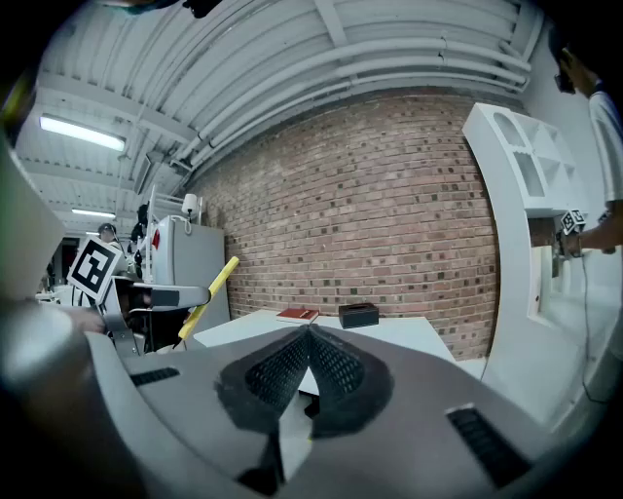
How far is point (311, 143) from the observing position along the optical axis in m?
1.040

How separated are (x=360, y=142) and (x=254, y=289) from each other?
1.422 meters

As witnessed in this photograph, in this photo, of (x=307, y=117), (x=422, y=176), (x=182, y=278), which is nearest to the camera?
(x=422, y=176)

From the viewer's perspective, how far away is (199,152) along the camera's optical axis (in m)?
1.296

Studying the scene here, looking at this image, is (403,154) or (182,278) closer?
(403,154)

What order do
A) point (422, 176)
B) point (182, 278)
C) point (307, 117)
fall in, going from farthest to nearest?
1. point (307, 117)
2. point (182, 278)
3. point (422, 176)

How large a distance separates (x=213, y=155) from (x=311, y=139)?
4.717ft

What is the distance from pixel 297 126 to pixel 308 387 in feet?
5.607

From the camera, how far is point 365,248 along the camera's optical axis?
869 mm

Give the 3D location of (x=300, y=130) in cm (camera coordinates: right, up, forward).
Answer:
(-10.5, 106.3, 108.5)

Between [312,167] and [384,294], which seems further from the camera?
[312,167]

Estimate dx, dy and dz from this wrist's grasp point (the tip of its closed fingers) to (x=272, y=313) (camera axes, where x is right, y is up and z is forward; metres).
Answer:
(-0.298, -0.426, 0.940)

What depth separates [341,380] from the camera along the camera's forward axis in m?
0.065

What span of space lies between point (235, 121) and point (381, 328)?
2029 millimetres

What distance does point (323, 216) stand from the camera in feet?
3.213

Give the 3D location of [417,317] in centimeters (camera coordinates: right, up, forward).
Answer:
(60.6, -38.6, 70.1)

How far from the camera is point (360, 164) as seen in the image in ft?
2.923

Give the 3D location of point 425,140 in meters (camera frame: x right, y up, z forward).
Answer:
(0.778, 0.750, 0.714)

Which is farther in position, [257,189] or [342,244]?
[257,189]

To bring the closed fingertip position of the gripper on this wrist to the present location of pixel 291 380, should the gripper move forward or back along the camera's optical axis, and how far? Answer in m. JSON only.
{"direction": "back", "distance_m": 0.029}

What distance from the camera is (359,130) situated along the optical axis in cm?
89.3

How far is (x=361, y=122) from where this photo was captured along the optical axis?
0.886 metres

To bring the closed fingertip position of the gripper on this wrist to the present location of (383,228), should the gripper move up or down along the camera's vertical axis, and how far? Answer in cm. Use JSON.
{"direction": "up", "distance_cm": 18.5}

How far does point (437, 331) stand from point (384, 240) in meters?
0.670

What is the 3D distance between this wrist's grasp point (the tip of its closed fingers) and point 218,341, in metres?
0.791

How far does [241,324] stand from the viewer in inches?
32.91

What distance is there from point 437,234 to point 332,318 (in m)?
0.821
